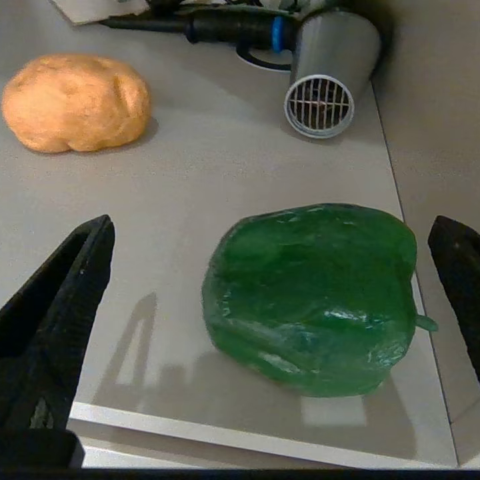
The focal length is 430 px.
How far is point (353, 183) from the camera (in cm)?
34.6
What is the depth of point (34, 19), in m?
0.440
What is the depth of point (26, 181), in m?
0.301
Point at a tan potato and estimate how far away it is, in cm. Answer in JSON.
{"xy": [75, 97], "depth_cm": 29.4}
